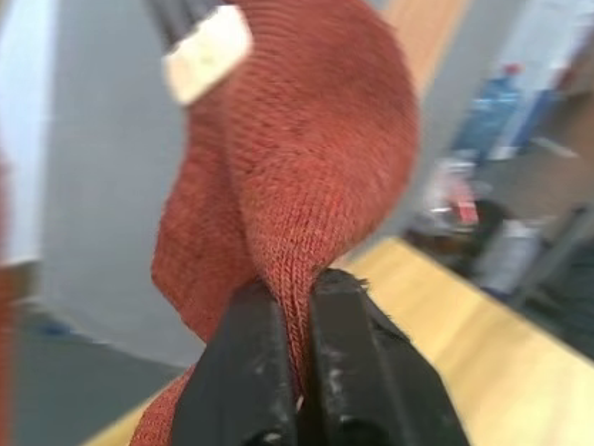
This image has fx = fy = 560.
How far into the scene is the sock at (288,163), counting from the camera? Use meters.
0.098 m

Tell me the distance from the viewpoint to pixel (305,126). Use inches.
3.9 in

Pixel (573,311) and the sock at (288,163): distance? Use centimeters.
105.0 cm

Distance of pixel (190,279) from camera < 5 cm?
Nope

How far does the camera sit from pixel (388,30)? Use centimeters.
11.0 cm

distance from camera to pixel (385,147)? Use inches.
4.0 in

